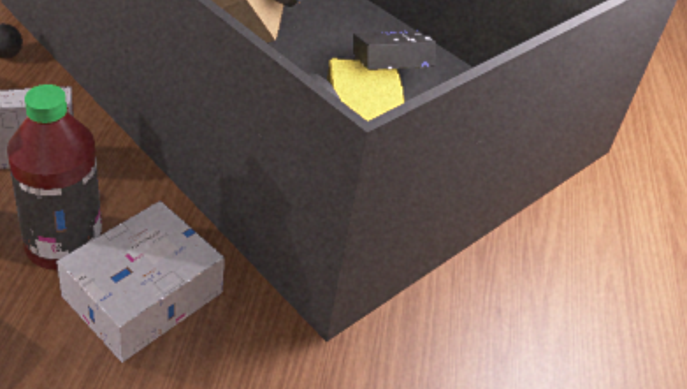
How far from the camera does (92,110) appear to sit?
82.3 cm

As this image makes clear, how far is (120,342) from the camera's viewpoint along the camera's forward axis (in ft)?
1.985

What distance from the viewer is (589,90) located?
0.738 metres

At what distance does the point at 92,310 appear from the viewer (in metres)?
0.619

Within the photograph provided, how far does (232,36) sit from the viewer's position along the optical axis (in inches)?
22.88

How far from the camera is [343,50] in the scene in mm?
953

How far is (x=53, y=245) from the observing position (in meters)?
0.652

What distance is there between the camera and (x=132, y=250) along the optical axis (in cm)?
64.3

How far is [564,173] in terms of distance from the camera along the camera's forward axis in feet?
2.709
